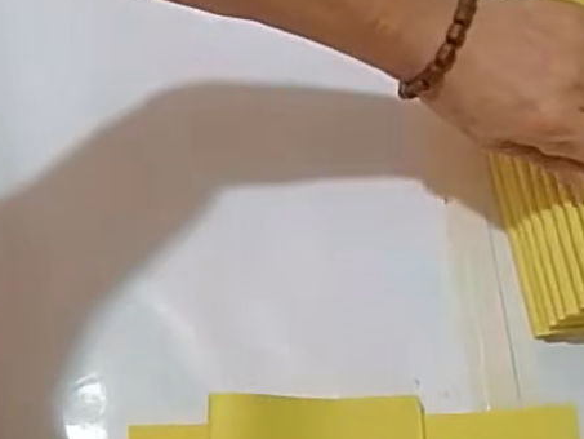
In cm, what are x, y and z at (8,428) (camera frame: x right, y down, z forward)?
(-15.4, 11.3, 47.0)

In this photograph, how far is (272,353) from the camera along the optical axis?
0.499 metres

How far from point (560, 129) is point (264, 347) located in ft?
0.642

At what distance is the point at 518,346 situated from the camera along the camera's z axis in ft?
1.660

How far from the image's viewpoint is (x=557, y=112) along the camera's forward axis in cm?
40.8

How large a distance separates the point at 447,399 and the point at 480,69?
0.184 meters

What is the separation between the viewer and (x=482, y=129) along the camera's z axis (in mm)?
420

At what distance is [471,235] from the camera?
1.710ft

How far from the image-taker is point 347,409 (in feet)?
1.482

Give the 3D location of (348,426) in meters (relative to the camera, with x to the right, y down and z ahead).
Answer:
(0.028, 0.104, 0.448)

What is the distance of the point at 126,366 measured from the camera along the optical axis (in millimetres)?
487

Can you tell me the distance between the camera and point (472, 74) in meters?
0.409

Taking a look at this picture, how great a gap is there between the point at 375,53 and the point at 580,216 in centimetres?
13.2

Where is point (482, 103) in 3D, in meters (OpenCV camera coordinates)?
(0.084, -0.051, 0.411)

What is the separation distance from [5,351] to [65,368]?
0.034m

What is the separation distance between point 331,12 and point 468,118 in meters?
0.080

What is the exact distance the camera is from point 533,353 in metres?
0.504

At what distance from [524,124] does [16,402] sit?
0.295 metres
